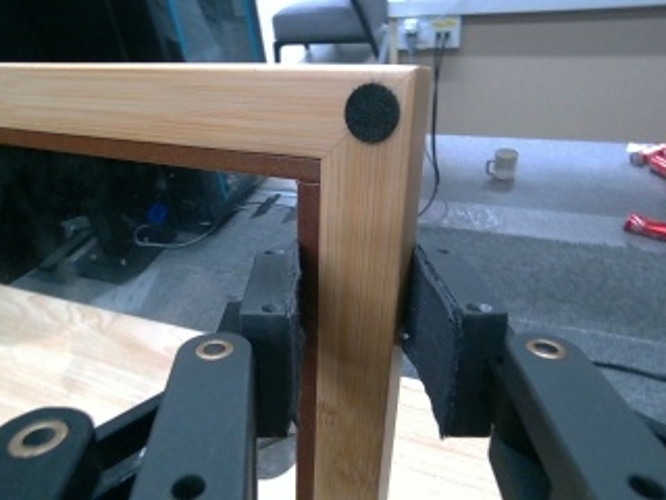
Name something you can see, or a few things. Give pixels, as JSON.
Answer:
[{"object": "black round bumper", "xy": [373, 113]}]

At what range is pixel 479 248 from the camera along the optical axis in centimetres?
145.4

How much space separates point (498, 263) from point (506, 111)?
445mm

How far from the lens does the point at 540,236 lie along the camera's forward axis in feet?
4.824

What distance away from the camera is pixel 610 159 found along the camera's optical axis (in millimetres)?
1777

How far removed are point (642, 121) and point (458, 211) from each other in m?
0.588

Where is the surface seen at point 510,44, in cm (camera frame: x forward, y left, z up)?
(118.6, -46.2, 53.4)

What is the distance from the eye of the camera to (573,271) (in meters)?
1.328

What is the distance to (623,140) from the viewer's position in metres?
1.251

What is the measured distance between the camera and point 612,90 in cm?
117.9

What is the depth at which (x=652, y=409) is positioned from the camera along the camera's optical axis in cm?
98.5

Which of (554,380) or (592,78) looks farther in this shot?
(592,78)

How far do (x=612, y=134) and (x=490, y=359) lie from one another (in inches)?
56.09

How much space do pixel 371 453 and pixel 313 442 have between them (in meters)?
0.016

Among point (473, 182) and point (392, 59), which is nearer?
point (392, 59)

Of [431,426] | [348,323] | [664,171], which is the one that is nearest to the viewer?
[348,323]

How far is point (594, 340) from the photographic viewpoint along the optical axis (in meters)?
1.140

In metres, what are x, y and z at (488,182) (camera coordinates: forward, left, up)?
(1.744, -0.590, 0.258)
